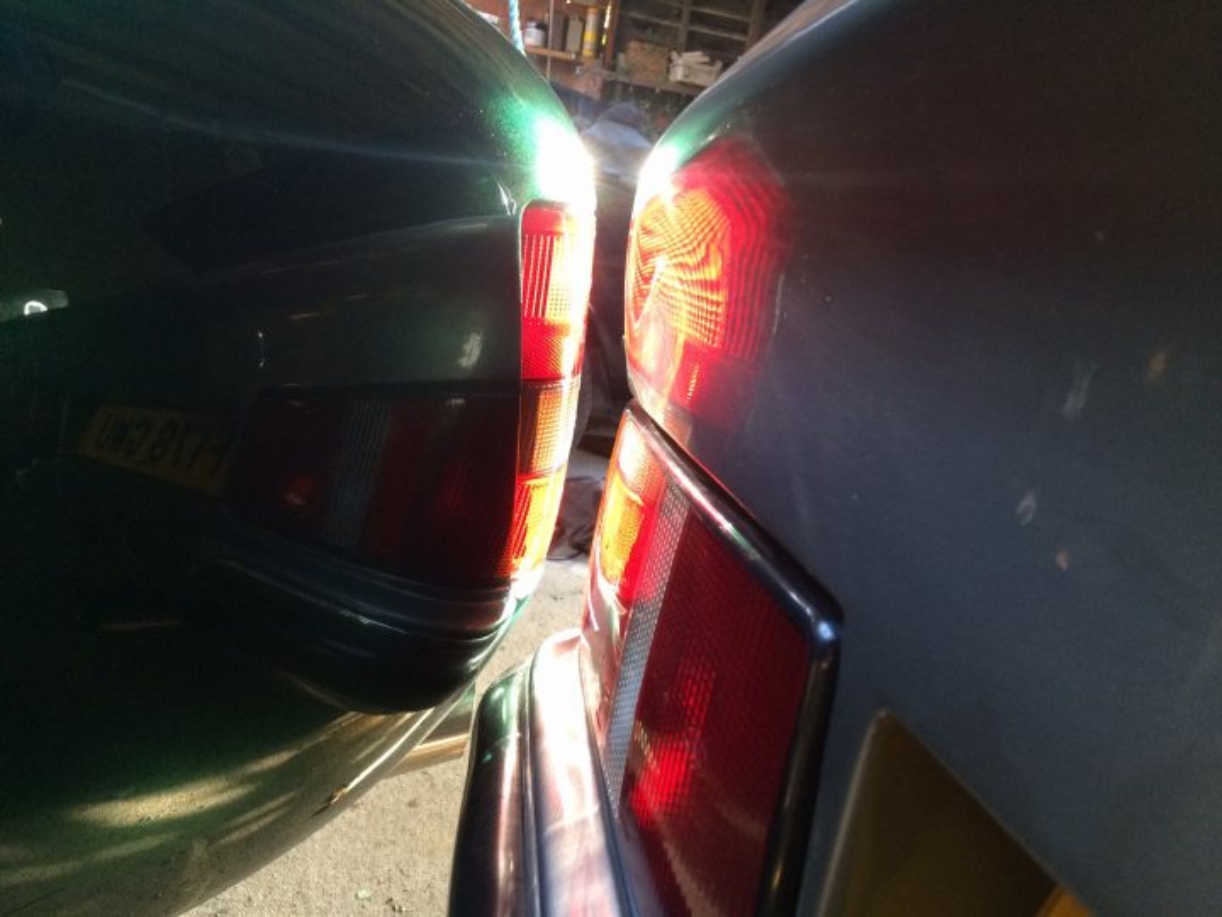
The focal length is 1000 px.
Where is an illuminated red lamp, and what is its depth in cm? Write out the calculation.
Position in the image: (688, 686)
Edge pixels: (630, 415), (722, 911)
Span in the image = √((722 − 630)² + (911 − 415)²) = 504 px
True span ≈ 24.0 cm
Depth = focal length × true span / span in the image = 1000 × 24.0 / 504 = 47.6 cm
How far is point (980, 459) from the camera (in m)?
0.34
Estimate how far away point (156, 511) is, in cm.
50.0
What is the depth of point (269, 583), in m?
0.54
